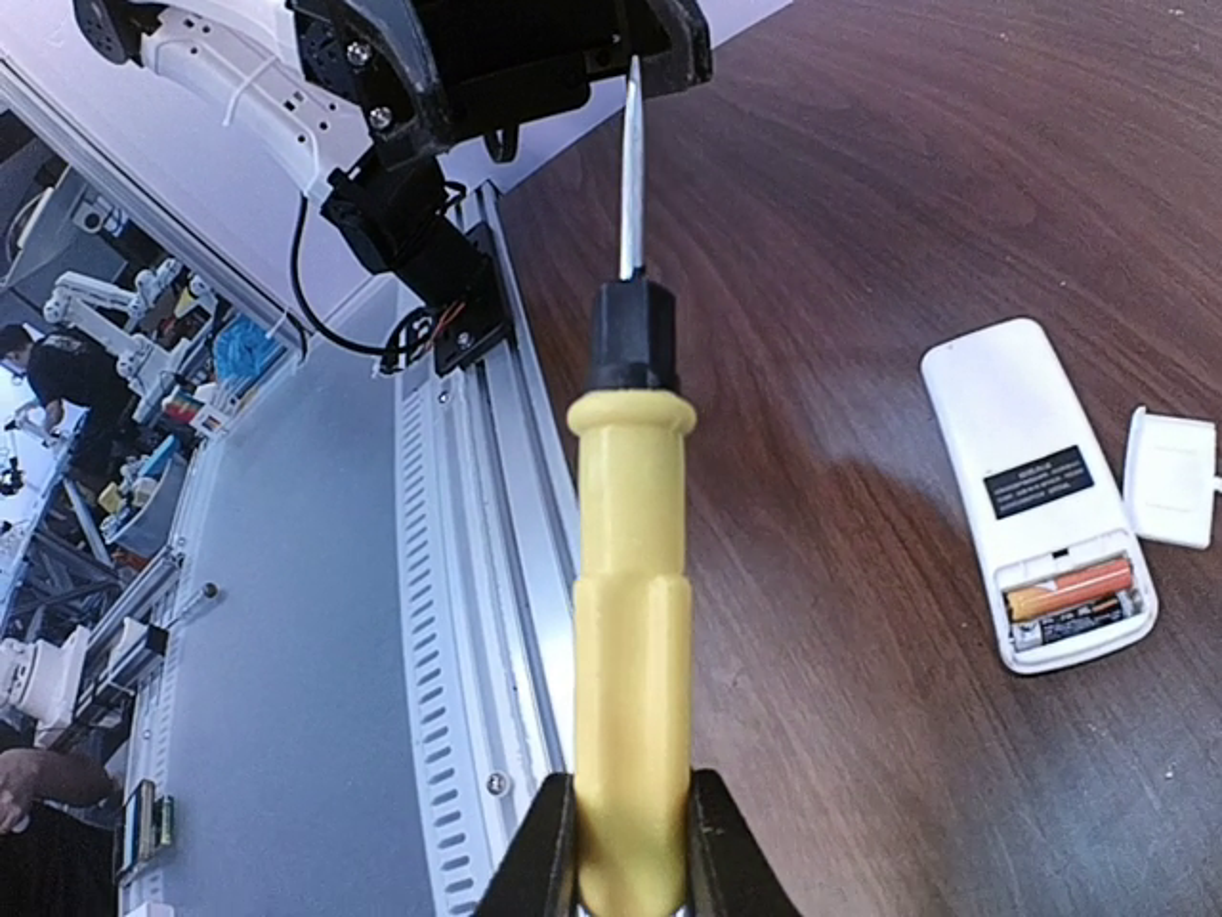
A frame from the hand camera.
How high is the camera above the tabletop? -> Approximately 22.3 cm
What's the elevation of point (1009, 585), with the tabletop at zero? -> Approximately 1.6 cm
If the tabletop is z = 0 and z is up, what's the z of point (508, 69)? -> Approximately 18.3 cm
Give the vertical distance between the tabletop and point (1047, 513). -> Approximately 1.8 cm
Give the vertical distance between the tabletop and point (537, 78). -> Approximately 17.5 cm
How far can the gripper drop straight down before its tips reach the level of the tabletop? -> Approximately 13.1 cm
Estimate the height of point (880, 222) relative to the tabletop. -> Approximately 0.0 cm
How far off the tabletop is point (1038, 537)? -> Approximately 1.7 cm
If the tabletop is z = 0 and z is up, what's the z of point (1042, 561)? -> Approximately 1.6 cm
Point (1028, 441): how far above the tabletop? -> Approximately 1.8 cm
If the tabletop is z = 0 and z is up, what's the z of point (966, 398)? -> Approximately 1.8 cm
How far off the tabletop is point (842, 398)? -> Approximately 0.0 cm
